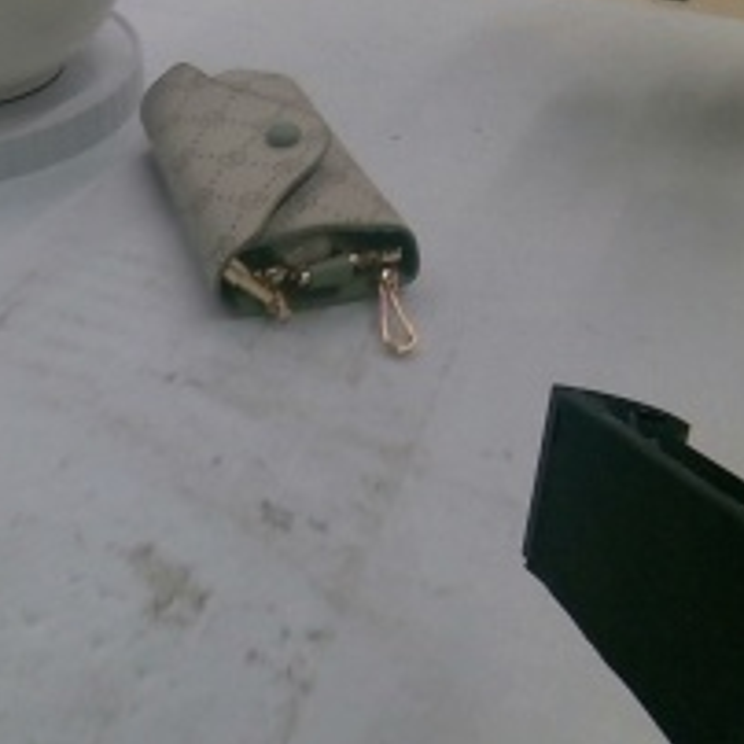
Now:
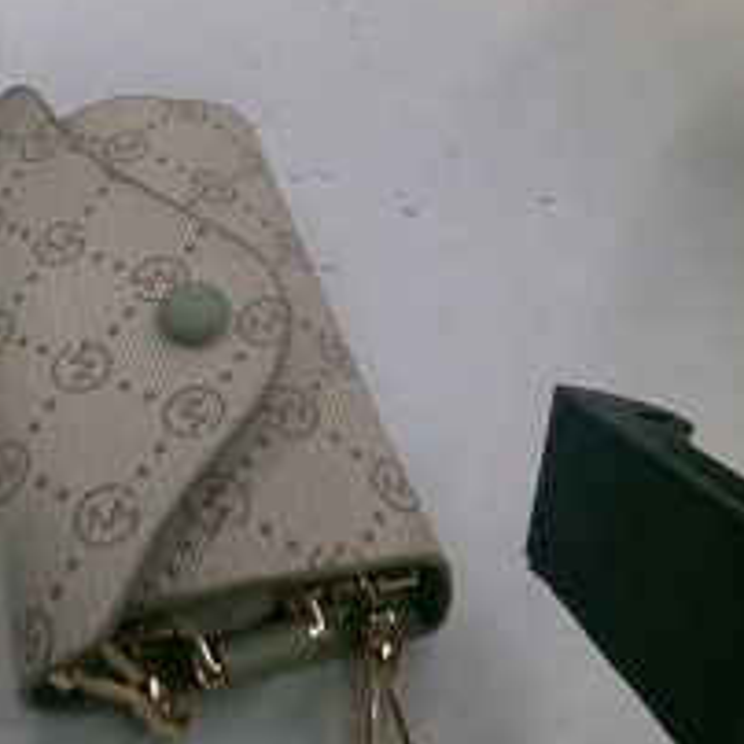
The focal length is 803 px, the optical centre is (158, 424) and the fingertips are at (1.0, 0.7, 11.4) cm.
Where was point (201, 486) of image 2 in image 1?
[294, 194]
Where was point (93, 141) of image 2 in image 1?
[225, 82]
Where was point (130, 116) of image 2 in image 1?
[239, 75]
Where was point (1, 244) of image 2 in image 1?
[181, 125]
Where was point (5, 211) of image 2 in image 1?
[181, 113]
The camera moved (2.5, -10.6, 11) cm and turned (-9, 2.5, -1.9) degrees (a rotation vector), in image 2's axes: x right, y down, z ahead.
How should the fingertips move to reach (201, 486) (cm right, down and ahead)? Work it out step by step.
Same point in image 1: (294, 194)
Lens distortion: small
Without the rotation = (294, 194) rotated by (9, -2.5, 1.9) degrees = (275, 56)
Shift in y = 56 - 486 = -430 px
Pixels from centre = 56 - 424 = -368 px
Depth = (focal length * move down - pixels from centre * move ahead) / shift = (803 * (-10.6) - (-368) * 11) / (-430) = (-8511.8 - (-4048)) / (-430) = -4463.8 / (-430) = 10.4 cm
Right of the camera = (x - centre x) * depth / focal length = (201 - 158) * 10.4 / 803 = 0.6 cm
Down from the camera = (y - centre y) * depth / focal length = (486 - 424) * 10.4 / 803 = 0.8 cm
From the fingertips = (right, down, depth) - fingertips = (0.6, 0.8, 10.4) - (1.0, 0.7, 11.4) = (-0.4, 0.1, -1.0) cm
Would closing now pinch that exact spot? yes
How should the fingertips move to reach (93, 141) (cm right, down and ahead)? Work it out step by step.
Same point in image 1: (225, 82)
Lens distortion: small
Without the rotation = (225, 82) rotated by (9, -2.5, 1.9) degrees = (208, -76)
Shift in y = -76 - 141 = -217 px
Pixels from centre = -76 - 424 = -500 px
Depth = (focal length * move down - pixels from centre * move ahead) / shift = (803 * (-10.6) - (-500) * 11) / (-217) = (-8511.8 - (-5500)) / (-217) = -3011.8 / (-217) = 13.9 cm
Right of the camera = (x - centre x) * depth / focal length = (93 - 158) * 13.9 / 803 = -1.1 cm
Down from the camera = (y - centre y) * depth / focal length = (141 - 424) * 13.9 / 803 = -4.9 cm
From the fingertips = (right, down, depth) - fingertips = (-1.1, -4.9, 13.9) - (1.0, 0.7, 11.4) = (-2.1, -5.6, 2.5) cm
Would closing now pinch that exact spot? no
